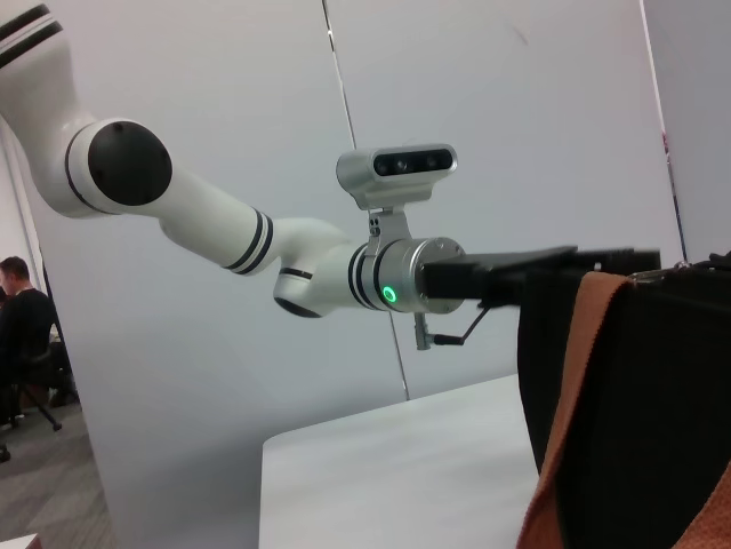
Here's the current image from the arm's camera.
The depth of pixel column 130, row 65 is 32.7 inches.
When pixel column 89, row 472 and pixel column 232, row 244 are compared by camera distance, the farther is pixel column 89, row 472.
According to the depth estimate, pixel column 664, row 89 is 36.5 inches from the camera.
